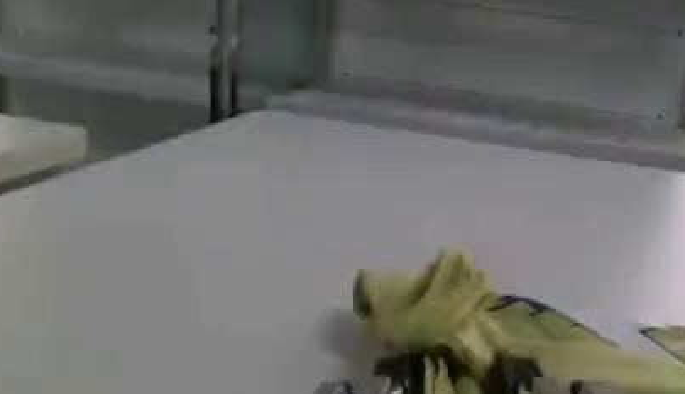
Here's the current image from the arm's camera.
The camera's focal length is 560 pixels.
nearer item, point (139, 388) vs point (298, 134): point (139, 388)
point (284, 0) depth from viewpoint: 1.415 meters
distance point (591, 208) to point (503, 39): 0.998 meters
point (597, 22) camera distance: 1.263 meters
